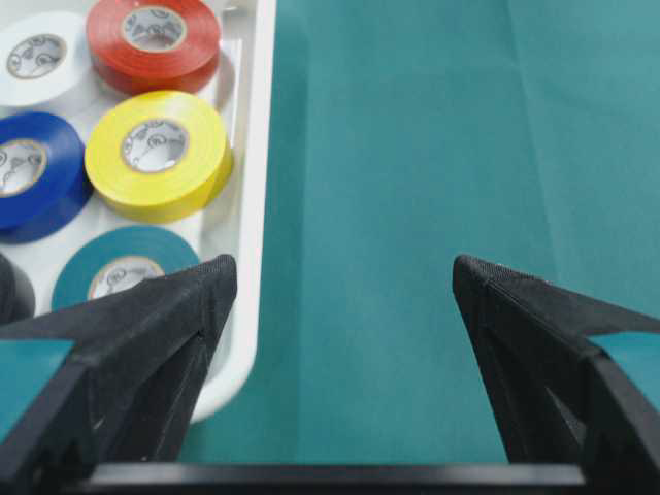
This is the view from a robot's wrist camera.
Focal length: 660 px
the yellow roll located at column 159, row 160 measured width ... 7.4 cm
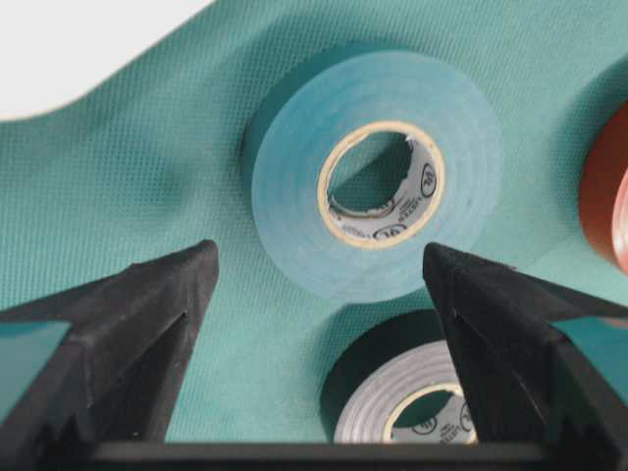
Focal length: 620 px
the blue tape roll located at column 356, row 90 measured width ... 7.3 cm
